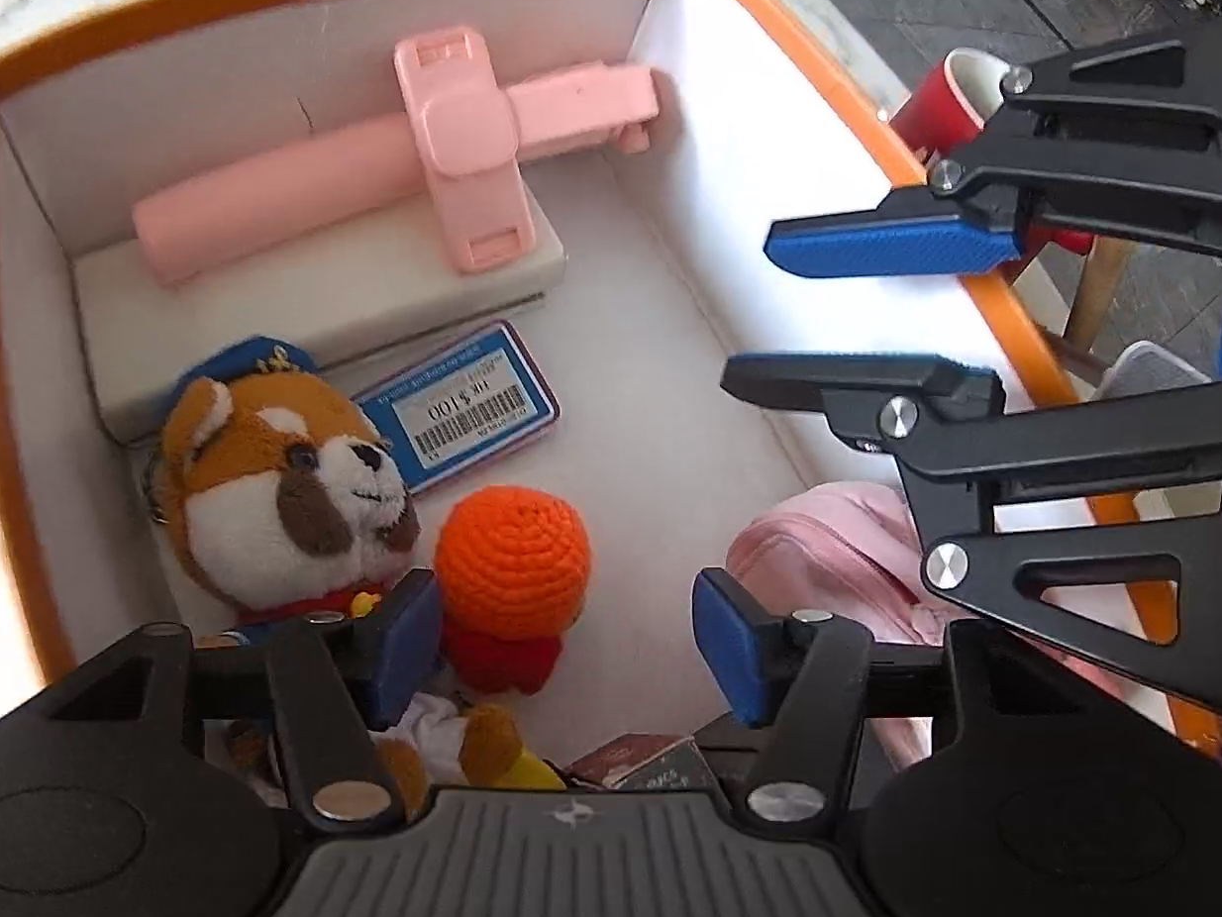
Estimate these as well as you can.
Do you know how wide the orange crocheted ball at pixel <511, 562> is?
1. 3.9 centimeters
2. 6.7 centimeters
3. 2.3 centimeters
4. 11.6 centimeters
1
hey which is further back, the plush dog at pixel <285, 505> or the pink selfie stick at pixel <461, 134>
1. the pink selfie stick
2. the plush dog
1
